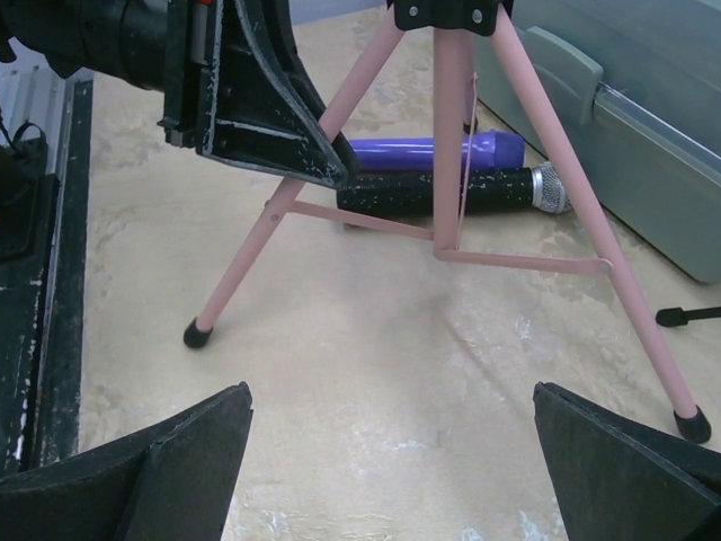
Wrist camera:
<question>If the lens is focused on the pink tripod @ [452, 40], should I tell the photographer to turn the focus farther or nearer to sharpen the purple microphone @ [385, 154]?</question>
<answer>Farther.</answer>
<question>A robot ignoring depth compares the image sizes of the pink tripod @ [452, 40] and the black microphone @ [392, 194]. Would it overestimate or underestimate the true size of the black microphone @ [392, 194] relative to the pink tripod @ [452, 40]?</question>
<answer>Underestimate.</answer>
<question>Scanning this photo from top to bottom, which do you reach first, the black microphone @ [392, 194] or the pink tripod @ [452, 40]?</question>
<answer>The pink tripod.</answer>
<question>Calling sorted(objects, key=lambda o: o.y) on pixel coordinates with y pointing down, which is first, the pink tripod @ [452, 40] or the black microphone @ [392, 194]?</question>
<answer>The pink tripod.</answer>
